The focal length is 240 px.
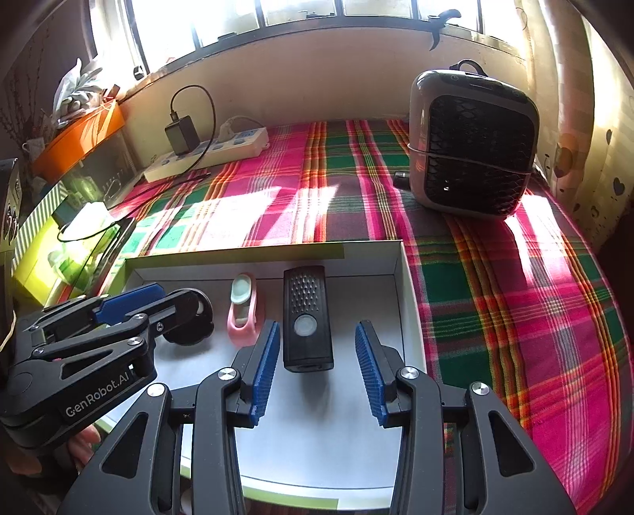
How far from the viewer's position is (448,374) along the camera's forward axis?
0.123 metres

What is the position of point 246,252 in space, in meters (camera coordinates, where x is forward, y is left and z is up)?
(0.164, 0.048, 0.009)

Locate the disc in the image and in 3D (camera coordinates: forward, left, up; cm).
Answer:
(192, 332), at (15.1, 8.6, -4.7)

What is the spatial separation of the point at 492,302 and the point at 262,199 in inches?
9.63

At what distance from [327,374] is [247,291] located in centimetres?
7.2

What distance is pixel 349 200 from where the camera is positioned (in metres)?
0.239

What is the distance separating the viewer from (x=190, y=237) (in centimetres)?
23.9

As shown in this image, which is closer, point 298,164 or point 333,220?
point 333,220

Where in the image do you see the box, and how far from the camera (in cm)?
(258, 254), 16.5 cm

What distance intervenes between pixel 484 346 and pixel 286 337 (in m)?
0.128

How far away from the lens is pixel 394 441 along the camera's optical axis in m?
0.103

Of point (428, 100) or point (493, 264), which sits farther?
point (493, 264)

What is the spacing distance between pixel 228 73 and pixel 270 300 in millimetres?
448

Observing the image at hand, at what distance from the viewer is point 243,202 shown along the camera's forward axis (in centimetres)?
26.3

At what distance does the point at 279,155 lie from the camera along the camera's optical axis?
13.21 inches

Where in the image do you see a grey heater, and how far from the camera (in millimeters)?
[472, 147], 144 millimeters

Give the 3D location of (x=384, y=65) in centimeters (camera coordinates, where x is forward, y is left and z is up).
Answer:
(31.3, -12.4, 35.9)

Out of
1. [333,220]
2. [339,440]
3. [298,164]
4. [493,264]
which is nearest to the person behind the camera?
[339,440]

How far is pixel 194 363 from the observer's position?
0.148 meters

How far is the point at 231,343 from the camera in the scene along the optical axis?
156mm
